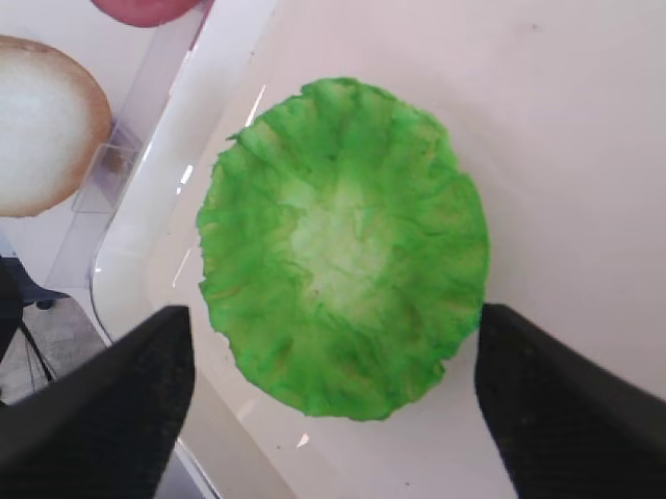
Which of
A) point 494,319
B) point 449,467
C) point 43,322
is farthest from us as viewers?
point 43,322

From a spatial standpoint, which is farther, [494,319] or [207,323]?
[207,323]

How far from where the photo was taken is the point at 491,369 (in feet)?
0.365

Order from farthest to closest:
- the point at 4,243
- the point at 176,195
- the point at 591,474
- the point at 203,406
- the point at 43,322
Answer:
the point at 43,322 > the point at 4,243 > the point at 176,195 > the point at 203,406 > the point at 591,474

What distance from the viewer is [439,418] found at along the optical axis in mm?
179

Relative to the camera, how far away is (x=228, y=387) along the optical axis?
234 millimetres

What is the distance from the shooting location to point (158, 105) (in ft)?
0.860

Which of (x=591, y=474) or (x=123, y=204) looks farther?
(x=123, y=204)

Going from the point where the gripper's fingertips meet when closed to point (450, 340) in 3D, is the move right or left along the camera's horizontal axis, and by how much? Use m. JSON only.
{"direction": "right", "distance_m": 0.034}

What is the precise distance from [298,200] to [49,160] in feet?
0.553

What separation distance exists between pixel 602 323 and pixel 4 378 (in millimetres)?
2114

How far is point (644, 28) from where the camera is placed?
5.80 inches

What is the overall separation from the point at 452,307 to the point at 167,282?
0.539 ft

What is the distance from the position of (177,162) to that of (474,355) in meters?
0.167

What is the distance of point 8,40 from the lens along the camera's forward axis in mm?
232

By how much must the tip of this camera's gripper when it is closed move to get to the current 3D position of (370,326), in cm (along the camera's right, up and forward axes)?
(1.2, -0.5, 4.2)

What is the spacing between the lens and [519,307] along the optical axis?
0.165 m

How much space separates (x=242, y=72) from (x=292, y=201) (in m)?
0.097

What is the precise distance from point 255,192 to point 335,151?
3.1 cm

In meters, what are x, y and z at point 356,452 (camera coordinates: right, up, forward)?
(0.008, -0.084, 0.196)

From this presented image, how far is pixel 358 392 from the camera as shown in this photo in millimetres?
163

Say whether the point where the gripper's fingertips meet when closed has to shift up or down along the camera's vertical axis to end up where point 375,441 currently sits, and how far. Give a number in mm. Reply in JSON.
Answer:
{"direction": "down", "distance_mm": 53}

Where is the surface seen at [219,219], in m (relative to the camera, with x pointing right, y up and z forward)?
(-0.039, 0.005, 0.172)

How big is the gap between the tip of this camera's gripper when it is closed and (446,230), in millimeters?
53

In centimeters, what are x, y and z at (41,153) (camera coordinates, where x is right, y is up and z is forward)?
(-15.1, 4.1, 26.3)

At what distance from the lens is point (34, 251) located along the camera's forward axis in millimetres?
340

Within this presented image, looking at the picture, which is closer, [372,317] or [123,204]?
[372,317]
